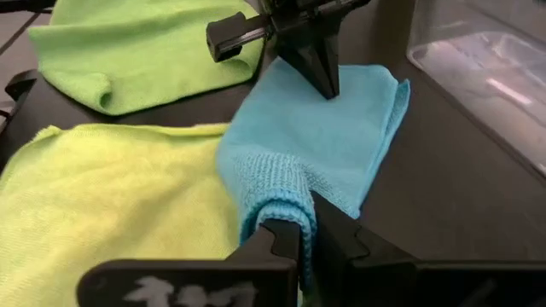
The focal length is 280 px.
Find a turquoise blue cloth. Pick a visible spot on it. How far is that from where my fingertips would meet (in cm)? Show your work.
Where the fingertips would meet: at (300, 200), depth ~ 10.9 cm
Turquoise blue cloth: at (304, 143), depth ~ 23.2 cm
Forward = object depth - fingertip depth = 23.2 - 10.9 = 12.3 cm
Right of the fingertips ~ 1.5 cm
Down from the fingertips ~ -2.7 cm
Distance = sqrt(forward**2 + right**2 + down**2) = sqrt(12.3**2 + 1.5**2 + (-2.7)**2) = 12.7 cm
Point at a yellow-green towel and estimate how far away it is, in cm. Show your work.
Position in the image: (122, 49)
Edge pixels: (38, 57), (258, 57)
Size in the image = 258 - 38 = 220 px
True size ~ 27.1 cm
Depth = focal length * true size / size in the image = 280 * 27.1 / 220 = 34.5 cm
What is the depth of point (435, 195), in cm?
20.5
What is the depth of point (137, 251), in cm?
18.3
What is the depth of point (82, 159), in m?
0.238
